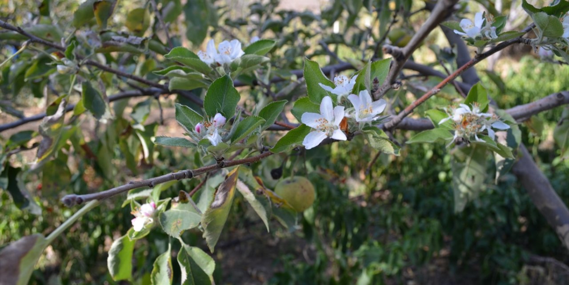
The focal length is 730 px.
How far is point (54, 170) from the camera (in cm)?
97.6
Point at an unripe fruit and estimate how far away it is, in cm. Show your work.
Location: (296, 192)
Opposite edges: (278, 181), (313, 202)
Span in pixels = √((313 - 278)² + (202 - 181)²) = 41 px
Actual span ≈ 4.3 cm
Distance from the camera = focal length · actual span / span in pixels = 730 · 4.3 / 41 = 76.6 cm
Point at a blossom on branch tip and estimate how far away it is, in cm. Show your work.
Location: (323, 124)
Opposite edges: (306, 148), (337, 106)
Span in pixels = √((337 - 306)² + (148 - 106)²) = 52 px
Actual span ≈ 3.9 cm
Distance from the camera = focal length · actual span / span in pixels = 730 · 3.9 / 52 = 54.8 cm
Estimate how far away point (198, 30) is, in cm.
100.5
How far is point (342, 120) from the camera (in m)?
0.56
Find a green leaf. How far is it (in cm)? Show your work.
Location: (219, 209)
Opposite edges: (209, 250), (238, 166)
Span in pixels = √((238 - 209)² + (250 - 166)²) = 89 px
Actual span ≈ 7.4 cm
Distance from the camera = focal length · actual span / span in pixels = 730 · 7.4 / 89 = 60.7 cm
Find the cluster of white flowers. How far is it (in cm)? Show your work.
Location: (338, 113)
Opposite edges: (302, 141), (369, 95)
Span in pixels = √((369 - 302)² + (141 - 95)²) = 81 px
Actual span ≈ 6.1 cm
Distance from the camera = focal length · actual span / span in pixels = 730 · 6.1 / 81 = 55.0 cm
